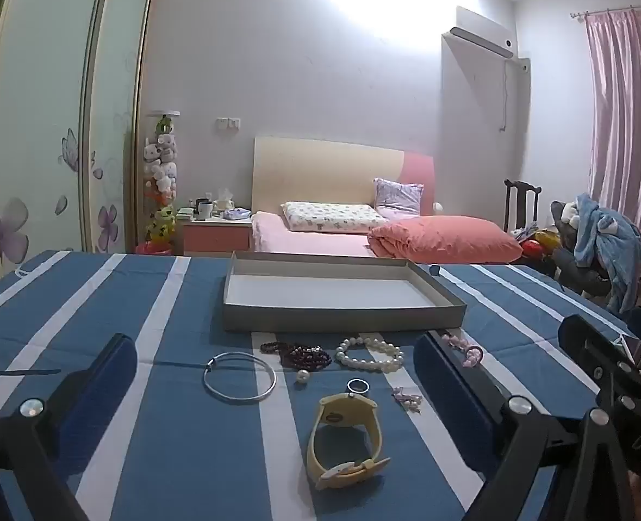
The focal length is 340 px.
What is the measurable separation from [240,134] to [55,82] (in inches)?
57.23

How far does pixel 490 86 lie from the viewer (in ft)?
8.62

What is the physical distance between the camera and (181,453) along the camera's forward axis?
7.89 inches

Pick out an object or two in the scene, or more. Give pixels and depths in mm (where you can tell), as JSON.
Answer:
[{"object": "white pearl bracelet", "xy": [369, 353]}, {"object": "yellow watch", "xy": [345, 438], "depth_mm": 244}, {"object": "shallow grey tray", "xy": [341, 315], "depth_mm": 397}, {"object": "thin silver bangle", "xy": [239, 377]}, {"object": "dark red bead bracelet", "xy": [305, 355]}, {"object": "small ring", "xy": [357, 384]}]

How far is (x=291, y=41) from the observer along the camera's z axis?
6.949 ft

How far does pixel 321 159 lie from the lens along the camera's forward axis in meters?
2.39

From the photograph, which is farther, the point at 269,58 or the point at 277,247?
the point at 269,58

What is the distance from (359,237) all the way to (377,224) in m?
0.17

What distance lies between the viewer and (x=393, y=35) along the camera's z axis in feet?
7.46

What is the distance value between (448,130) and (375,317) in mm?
2758

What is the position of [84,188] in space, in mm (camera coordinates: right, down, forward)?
(-1150, -348, 1316)

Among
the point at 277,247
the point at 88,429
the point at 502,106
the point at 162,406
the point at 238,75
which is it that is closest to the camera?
the point at 88,429

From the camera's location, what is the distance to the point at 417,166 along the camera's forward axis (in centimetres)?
258.5

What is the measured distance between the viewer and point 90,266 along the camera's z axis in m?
0.49

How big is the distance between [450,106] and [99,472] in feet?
10.32

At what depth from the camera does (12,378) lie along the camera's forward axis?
20.2cm

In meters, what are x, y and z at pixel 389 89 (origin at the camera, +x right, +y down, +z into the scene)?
(0.594, -1.362, 2.415)

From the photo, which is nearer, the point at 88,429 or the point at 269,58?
the point at 88,429
